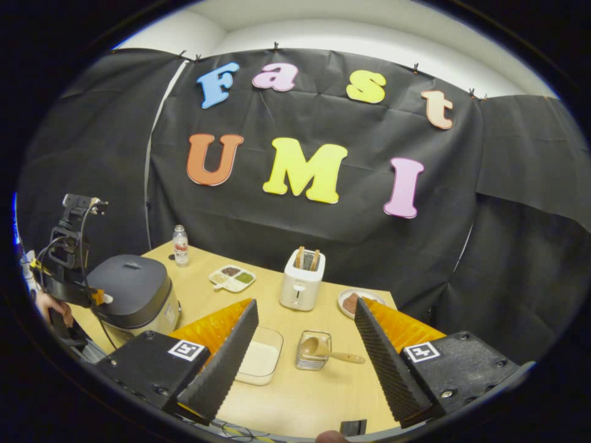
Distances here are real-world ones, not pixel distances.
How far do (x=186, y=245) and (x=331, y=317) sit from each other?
0.637 metres

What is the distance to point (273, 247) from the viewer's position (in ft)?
3.135

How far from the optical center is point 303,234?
0.923m

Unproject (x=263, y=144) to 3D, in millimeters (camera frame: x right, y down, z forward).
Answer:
(-160, -424, 891)

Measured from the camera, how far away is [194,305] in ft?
1.751

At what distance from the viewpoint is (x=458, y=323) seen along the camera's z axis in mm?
588

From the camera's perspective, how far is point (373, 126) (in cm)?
79.4

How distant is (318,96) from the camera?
79.9cm

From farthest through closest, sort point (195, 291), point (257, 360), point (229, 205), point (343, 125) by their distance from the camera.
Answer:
point (229, 205) > point (343, 125) > point (195, 291) > point (257, 360)

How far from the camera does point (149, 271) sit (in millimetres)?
382

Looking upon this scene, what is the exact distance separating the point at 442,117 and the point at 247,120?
103.1cm

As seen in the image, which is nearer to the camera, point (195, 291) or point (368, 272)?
point (195, 291)

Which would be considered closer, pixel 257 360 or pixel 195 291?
pixel 257 360

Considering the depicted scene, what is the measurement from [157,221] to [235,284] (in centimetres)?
76.0

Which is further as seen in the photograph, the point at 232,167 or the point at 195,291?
the point at 232,167

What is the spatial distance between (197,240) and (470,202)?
147.4cm

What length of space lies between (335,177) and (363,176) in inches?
5.14

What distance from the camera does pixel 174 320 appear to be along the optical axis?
374 millimetres

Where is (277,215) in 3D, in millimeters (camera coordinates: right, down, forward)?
(-83, -34, 934)

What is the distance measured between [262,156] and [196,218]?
0.498 m

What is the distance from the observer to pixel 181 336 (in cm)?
7.7

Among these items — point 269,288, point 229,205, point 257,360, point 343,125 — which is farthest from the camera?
point 229,205

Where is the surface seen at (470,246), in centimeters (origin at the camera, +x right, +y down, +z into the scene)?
(89.2, 14.0, 71.0)
